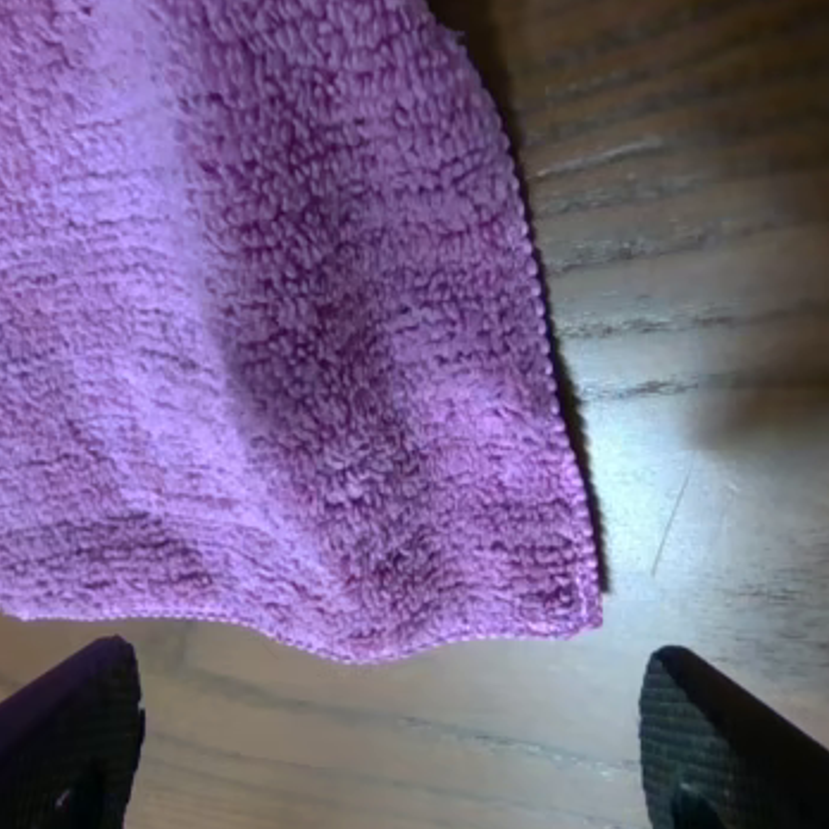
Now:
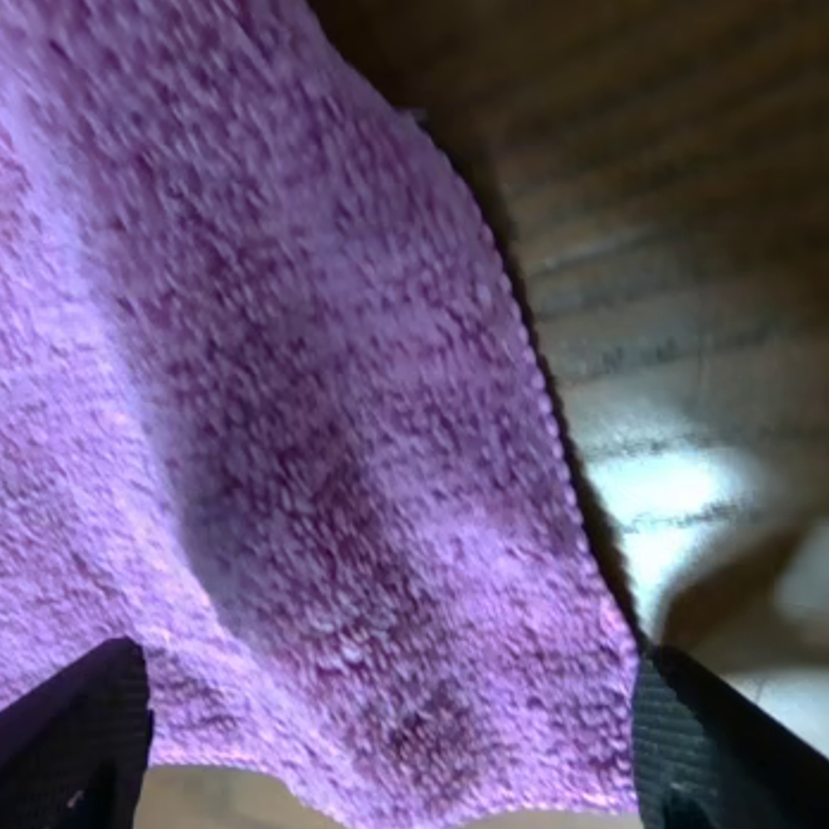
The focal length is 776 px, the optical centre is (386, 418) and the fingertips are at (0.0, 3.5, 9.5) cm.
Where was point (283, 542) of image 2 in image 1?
[314, 385]
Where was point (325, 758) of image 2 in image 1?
[314, 589]
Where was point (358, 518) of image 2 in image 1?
[371, 375]
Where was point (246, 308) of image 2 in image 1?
[310, 181]
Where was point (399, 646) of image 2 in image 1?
[391, 489]
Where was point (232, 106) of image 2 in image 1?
[326, 6]
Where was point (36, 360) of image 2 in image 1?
[51, 233]
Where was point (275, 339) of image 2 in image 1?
[328, 211]
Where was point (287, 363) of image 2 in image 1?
[334, 233]
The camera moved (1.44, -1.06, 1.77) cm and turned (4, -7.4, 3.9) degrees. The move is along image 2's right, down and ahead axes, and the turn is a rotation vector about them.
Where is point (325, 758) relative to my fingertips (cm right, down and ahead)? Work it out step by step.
Same point in image 1: (314, 589)
Lens distortion: small
Without the rotation = (314, 589) rotated by (-4, 7.4, -3.9) degrees = (428, 647)
Parallax in y = 647 - 758 = -111 px
Pixels from centre = 647 - 418 = 229 px
Depth = (focal length * move down - pixels from centre * move ahead) / parallax = (776 * (-1.06) - 229 * 1.77) / (-111) = (-822.56 - 405.33) / (-111) = -1227.89 / (-111) = 11.1 cm
Right of the camera = (x - centre x) * depth / focal length = (325 - 386) * 11.1 / 776 = -0.9 cm
Down from the camera = (y - centre y) * depth / focal length = (758 - 418) * 11.1 / 776 = 4.9 cm
Offset = (right, down, depth) - fingertips = (-0.9, 4.9, 11.1) - (0.0, 3.5, 9.5) = (-0.9, 1.4, 1.6) cm
Between the fingers? no
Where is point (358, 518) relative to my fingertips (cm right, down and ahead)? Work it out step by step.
Same point in image 1: (371, 375)
Lens distortion: small
Without the rotation = (371, 375) rotated by (-4, 7.4, -3.9) degrees = (470, 427)
Parallax in x = 470 - 358 = 112 px
Pixels from centre = 470 - 386 = 84 px
Depth = (focal length * move right - pixels from centre * move ahead) / parallax = (776 * 1.44 - 84 * 1.77) / 112 = (1117.44 - 148.68) / 112 = 968.76 / 112 = 8.6 cm
Right of the camera = (x - centre x) * depth / focal length = (358 - 386) * 8.6 / 776 = -0.3 cm
Down from the camera = (y - centre y) * depth / focal length = (518 - 418) * 8.6 / 776 = 1.1 cm
Offset = (right, down, depth) - fingertips = (-0.3, 1.1, 8.6) - (0.0, 3.5, 9.5) = (-0.3, -2.4, -0.9) cm
Between the fingers? no
